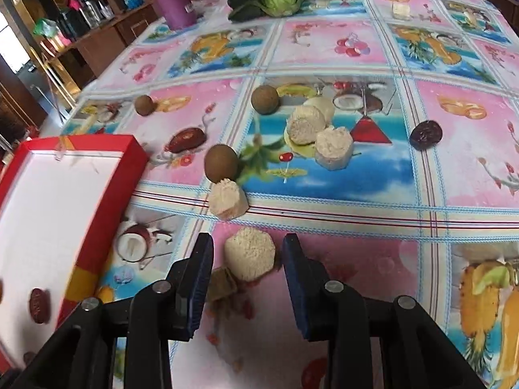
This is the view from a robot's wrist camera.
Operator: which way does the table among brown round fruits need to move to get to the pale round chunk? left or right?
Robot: left
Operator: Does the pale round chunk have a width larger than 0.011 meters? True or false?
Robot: true
